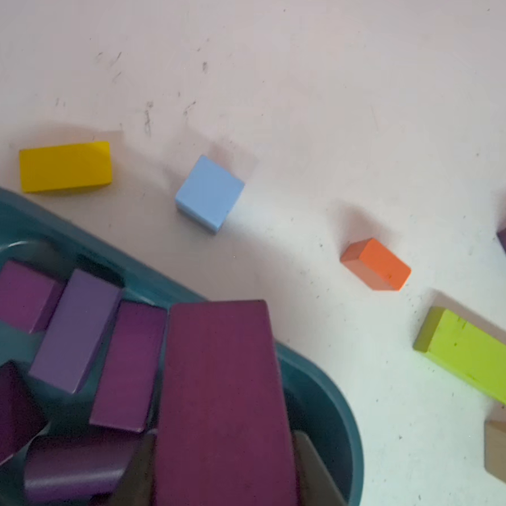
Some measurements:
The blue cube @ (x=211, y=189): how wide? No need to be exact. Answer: 3 centimeters.
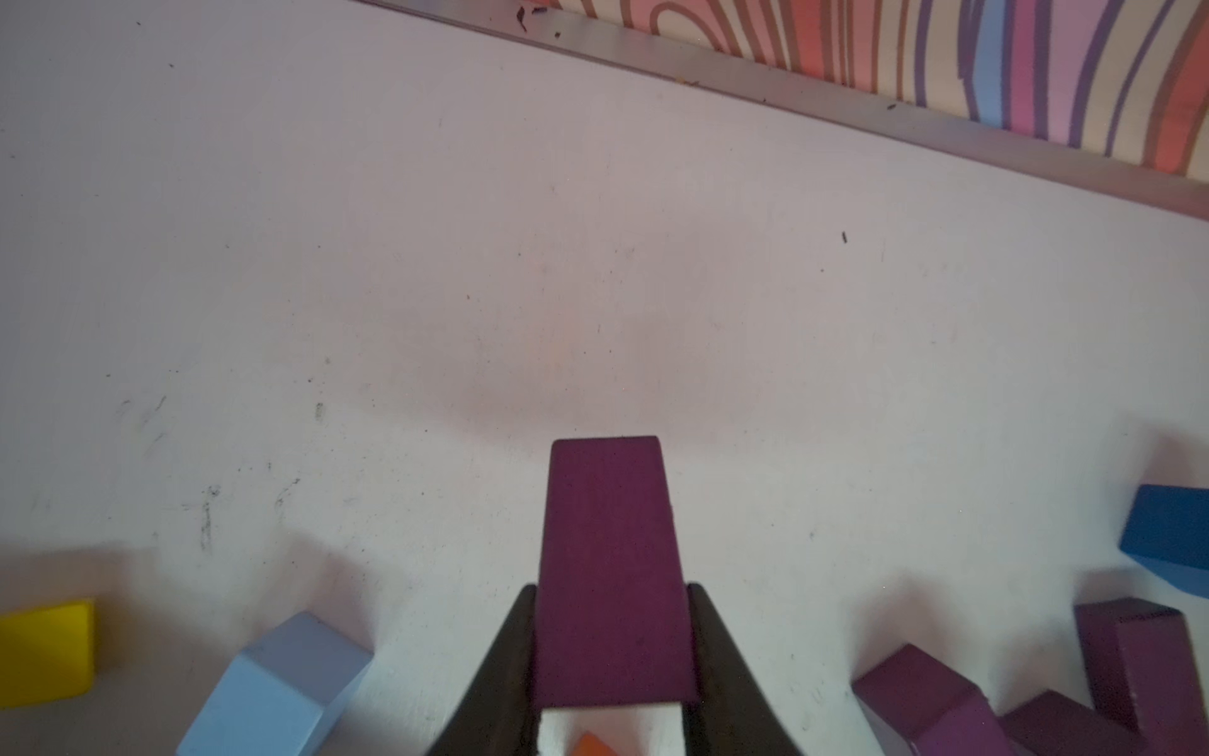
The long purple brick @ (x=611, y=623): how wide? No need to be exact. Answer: 3 centimeters.
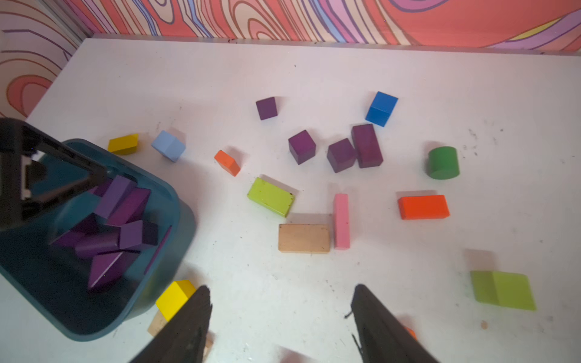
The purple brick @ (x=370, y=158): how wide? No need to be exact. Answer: 3 centimeters.
